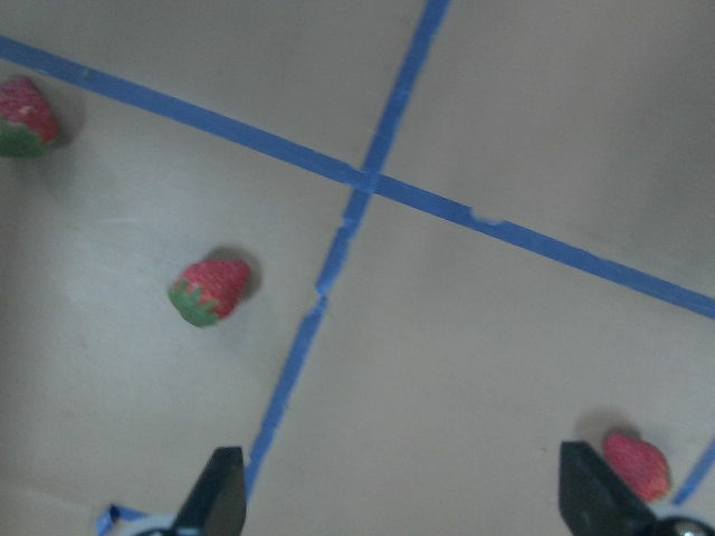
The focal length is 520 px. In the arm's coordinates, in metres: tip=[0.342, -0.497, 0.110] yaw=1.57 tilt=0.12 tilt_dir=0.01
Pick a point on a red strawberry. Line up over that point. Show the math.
Red strawberry: pixel (209, 287)
Spot straight below the gripper: (383, 331)
Gap right in the picture ≈ -0.080 m
Gap up in the picture ≈ 0.034 m
Picture right, in the arm's axes = (cos(yaw), sin(yaw)) = (cos(1.57), sin(1.57)) = (0.001, 1.000)
Picture up, in the arm's axes = (-sin(yaw), cos(yaw)) = (-1.000, 0.001)
Move = gap right × picture right + gap up × picture up = -0.080 × (0.001, 1.000) + 0.034 × (-1.000, 0.001) = (-0.034, -0.080) m
Goal = tip + move = (0.342, -0.497) + (-0.034, -0.080) = (0.308, -0.577) m
Length of the move = √((-0.034)² + (-0.080)²) = 0.087 m
Lined up before moving (within 0.02 m)? 0.087 ≥ 0.02, so no
